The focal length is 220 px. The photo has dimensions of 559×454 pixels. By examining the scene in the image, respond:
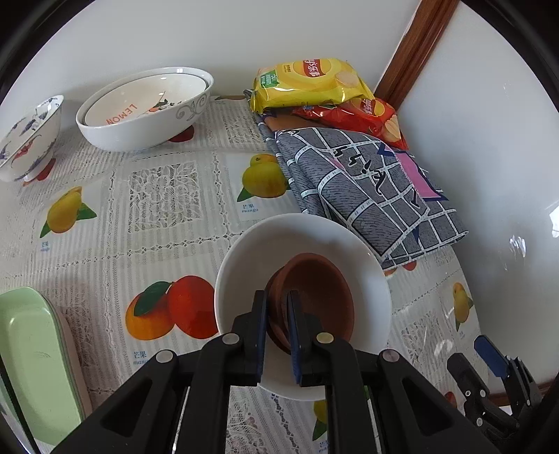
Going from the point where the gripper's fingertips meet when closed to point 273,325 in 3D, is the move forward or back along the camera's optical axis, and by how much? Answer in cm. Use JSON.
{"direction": "back", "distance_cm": 1.8}

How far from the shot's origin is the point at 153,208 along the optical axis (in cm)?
19.0

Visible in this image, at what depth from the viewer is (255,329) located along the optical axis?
8.3 centimetres

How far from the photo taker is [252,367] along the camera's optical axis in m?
0.066

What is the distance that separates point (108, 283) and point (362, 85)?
40.3 centimetres

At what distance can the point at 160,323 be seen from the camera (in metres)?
0.146

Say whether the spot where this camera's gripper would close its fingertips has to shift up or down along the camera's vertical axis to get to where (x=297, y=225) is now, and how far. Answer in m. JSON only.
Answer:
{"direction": "up", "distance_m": 0.047}

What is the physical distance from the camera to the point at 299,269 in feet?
0.434

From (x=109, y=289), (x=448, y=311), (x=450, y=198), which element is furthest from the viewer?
(x=450, y=198)

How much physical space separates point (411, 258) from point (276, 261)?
0.610ft

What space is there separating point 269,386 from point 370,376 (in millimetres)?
62

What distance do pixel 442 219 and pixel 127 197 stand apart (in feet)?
1.332

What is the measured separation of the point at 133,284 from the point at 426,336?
0.314 m

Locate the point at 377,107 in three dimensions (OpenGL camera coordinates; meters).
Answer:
(0.180, 0.242, -0.296)

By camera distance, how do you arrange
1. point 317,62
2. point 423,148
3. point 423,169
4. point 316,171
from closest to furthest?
point 316,171, point 317,62, point 423,169, point 423,148

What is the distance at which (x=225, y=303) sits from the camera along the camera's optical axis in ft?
0.384

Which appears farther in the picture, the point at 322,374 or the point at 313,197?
the point at 313,197

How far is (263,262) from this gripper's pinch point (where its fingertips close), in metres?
0.028

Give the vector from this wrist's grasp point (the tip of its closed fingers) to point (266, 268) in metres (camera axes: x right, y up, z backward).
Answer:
(-0.007, 0.017, -0.017)

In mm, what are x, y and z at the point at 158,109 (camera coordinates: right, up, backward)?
(-181, 206, -247)

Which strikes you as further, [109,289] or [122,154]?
[122,154]

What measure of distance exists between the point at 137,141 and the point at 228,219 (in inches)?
5.58

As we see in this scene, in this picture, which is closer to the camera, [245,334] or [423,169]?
[245,334]

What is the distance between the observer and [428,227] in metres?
0.244

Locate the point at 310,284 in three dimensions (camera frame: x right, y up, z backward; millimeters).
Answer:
(22, -27, -139)

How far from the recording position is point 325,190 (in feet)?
0.616

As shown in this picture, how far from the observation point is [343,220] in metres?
0.181
